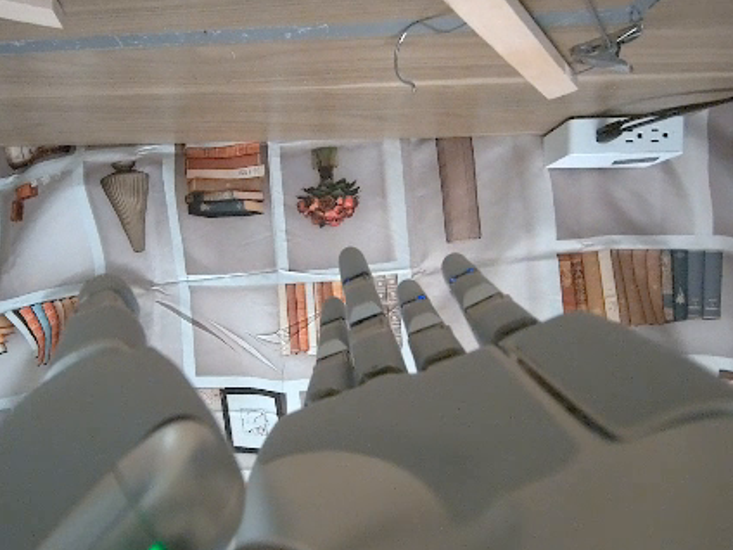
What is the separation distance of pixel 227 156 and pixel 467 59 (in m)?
0.377

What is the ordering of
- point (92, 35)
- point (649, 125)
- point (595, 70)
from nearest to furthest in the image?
point (92, 35), point (595, 70), point (649, 125)

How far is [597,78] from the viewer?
42.4 centimetres

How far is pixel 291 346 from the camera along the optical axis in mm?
585

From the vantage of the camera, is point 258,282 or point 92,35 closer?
point 92,35

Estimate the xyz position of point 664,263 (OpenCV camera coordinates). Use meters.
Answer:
(0.407, -0.014, 0.591)

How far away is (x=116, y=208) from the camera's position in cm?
57.8

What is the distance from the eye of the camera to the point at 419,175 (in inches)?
23.30

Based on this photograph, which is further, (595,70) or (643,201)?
(643,201)

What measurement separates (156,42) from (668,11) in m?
0.413

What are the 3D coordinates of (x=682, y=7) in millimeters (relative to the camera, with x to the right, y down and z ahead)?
(232, -183, 320)

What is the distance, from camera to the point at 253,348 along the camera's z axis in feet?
1.925

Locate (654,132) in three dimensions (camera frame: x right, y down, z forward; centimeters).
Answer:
(34.8, -16.1, 52.3)

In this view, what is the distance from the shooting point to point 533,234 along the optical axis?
1.920ft

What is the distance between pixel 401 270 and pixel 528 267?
17.7 centimetres

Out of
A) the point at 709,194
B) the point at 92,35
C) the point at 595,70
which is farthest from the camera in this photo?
the point at 709,194

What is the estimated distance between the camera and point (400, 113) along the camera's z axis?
1.619 ft

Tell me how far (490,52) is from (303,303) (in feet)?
1.242

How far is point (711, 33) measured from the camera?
35.7 cm

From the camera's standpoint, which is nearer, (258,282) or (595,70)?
(595,70)

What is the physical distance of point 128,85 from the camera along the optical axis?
0.394 m

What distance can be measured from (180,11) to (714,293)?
2.345 feet

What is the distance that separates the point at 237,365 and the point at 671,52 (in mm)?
609
